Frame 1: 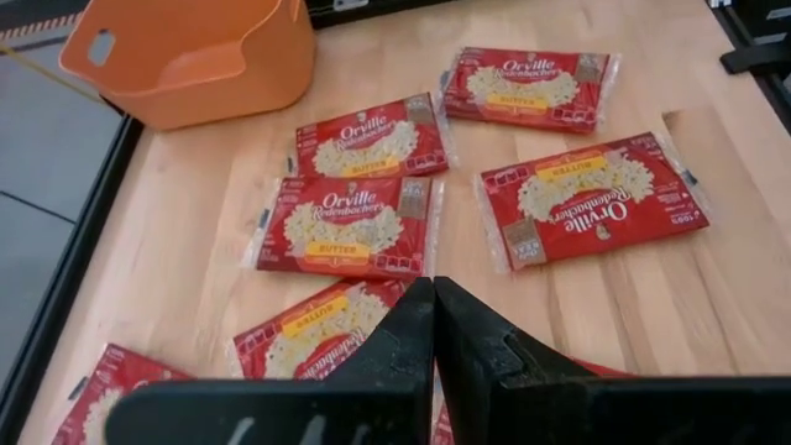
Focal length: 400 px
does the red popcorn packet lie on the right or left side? right
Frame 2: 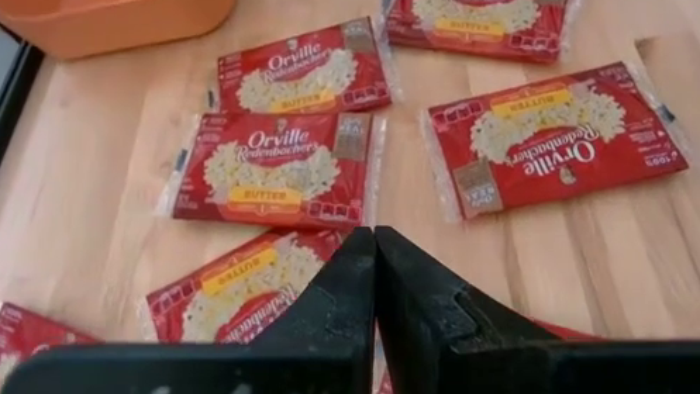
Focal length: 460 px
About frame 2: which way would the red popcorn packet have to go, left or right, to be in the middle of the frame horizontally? left
